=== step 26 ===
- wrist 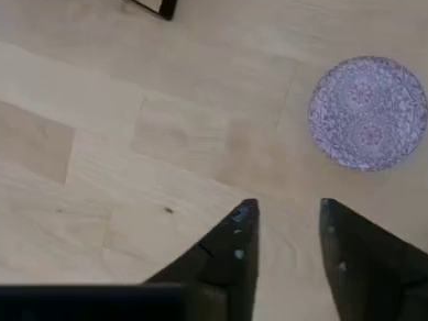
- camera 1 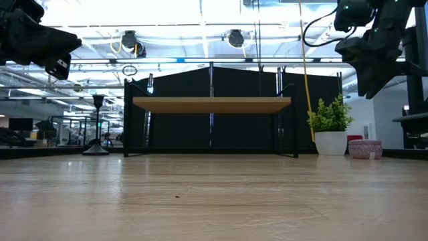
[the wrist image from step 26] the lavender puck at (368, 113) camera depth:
17.8 centimetres.
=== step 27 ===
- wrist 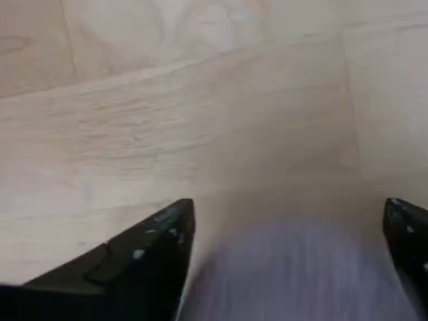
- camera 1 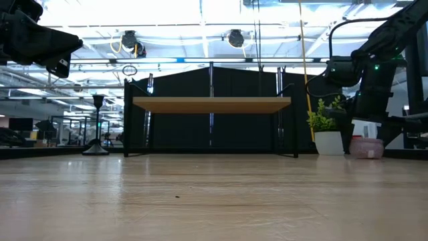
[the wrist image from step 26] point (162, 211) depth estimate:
27.3 centimetres.
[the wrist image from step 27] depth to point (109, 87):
12.9 centimetres.
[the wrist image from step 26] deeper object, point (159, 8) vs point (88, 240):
Point (88, 240).
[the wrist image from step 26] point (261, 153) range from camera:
24.1 centimetres.
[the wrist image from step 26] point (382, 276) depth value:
6.1 centimetres.
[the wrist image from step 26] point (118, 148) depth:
28.0 centimetres.
